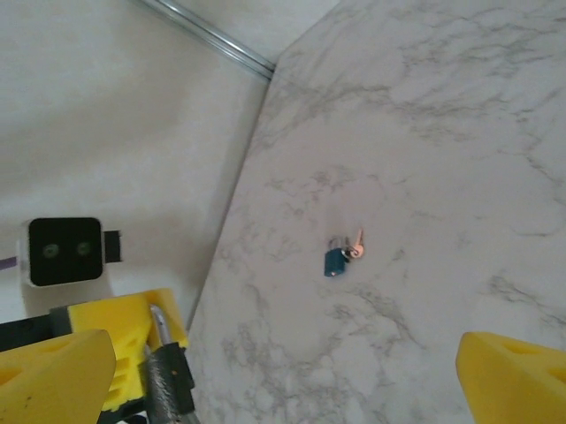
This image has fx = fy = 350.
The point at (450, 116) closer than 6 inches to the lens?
no
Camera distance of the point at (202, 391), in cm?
52.7 centimeters or so.
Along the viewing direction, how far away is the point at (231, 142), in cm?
80.3 centimeters from the camera.
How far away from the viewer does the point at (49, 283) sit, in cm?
20.4 centimeters.
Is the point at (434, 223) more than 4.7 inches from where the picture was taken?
yes
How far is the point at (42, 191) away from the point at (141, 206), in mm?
Around 170 millimeters.
